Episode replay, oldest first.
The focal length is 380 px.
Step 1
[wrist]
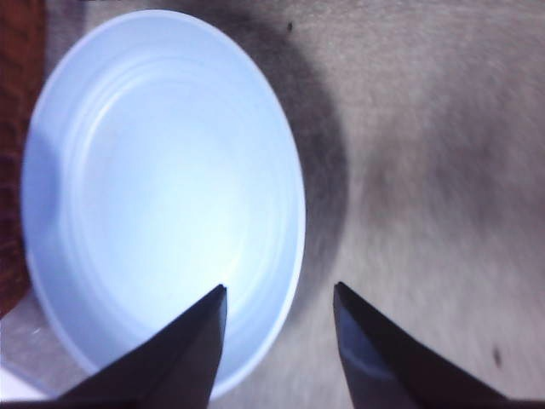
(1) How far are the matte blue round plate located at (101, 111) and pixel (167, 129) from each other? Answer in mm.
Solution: approx. 57 mm
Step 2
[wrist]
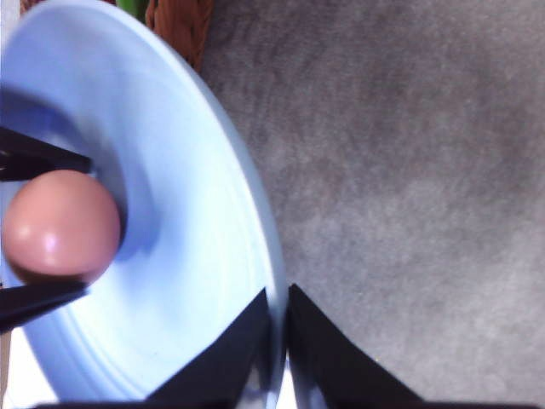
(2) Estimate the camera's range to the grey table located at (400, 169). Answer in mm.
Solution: approx. 196 mm
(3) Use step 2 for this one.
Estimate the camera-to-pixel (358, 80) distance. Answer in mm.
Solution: approx. 207 mm
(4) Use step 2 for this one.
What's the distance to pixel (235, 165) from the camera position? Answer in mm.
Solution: approx. 96 mm
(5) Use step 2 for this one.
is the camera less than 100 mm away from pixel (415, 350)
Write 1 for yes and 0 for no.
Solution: 0
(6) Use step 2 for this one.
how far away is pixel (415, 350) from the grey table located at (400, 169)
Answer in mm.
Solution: approx. 92 mm
